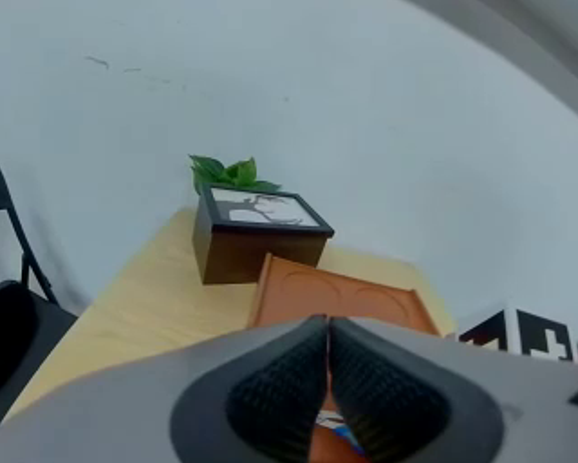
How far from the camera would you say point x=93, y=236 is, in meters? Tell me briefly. In this image, the depth of point x=93, y=236 is roughly 0.731 meters.
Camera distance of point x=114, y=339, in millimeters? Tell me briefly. The camera is separated from point x=114, y=339 by 303 millimeters.
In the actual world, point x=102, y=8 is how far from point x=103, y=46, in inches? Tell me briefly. The actual distance between point x=102, y=8 and point x=103, y=46 is close to 3.8 inches.
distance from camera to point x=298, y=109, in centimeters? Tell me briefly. The range from the camera to point x=298, y=109 is 54.8 centimeters.
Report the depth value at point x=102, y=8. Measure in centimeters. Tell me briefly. From the viewpoint of this photo, point x=102, y=8 is 46.4 centimeters away.
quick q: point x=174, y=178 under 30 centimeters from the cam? no
